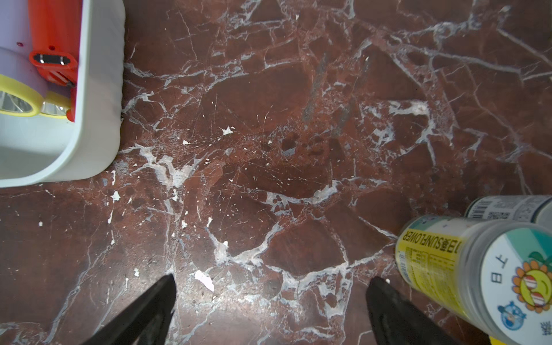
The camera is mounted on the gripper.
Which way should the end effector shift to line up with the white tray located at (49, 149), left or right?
left
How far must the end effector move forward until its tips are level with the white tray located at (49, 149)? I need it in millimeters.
144
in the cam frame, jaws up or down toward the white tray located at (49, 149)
up
